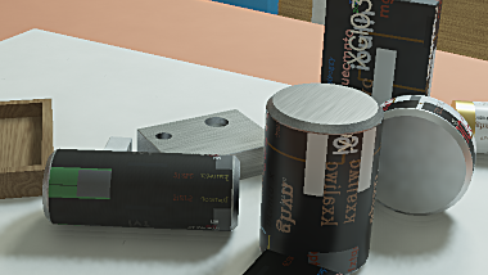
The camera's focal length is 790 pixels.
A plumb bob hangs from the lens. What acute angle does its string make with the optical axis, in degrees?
64
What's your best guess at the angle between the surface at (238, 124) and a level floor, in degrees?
0
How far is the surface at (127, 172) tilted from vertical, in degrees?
54
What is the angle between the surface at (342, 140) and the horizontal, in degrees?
89
